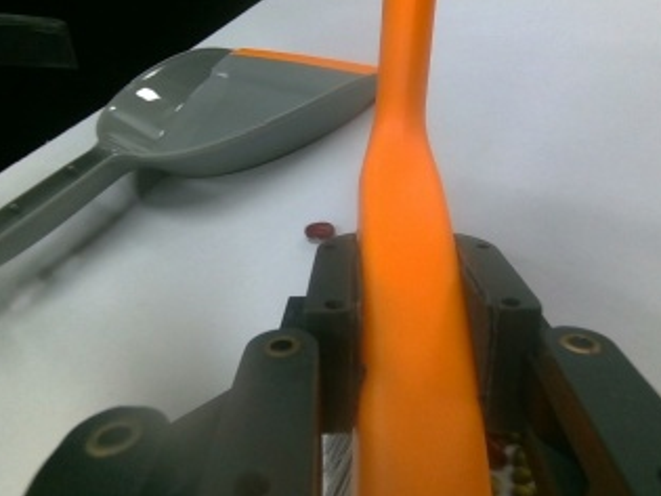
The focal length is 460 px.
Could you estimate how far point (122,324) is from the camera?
The camera is 211 mm from point (122,324).
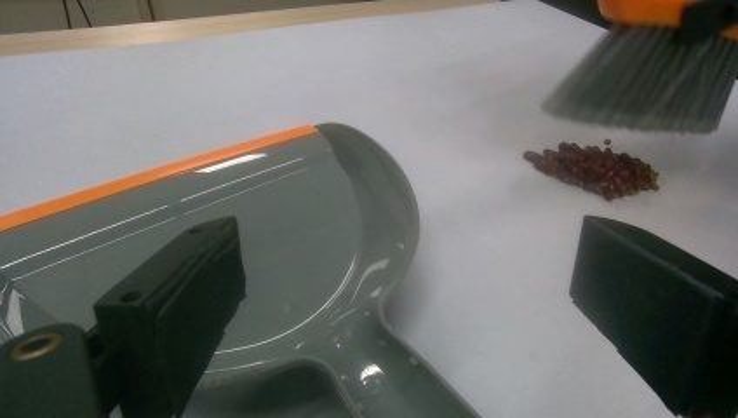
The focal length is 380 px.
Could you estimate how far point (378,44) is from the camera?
The camera is 385 mm from point (378,44).
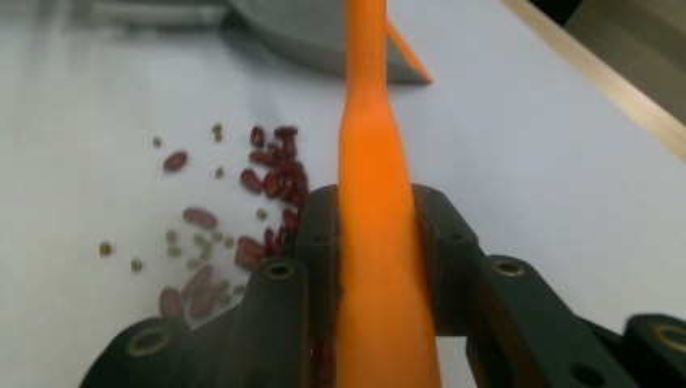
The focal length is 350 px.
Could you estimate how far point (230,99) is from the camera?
The camera is 230 mm from point (230,99).
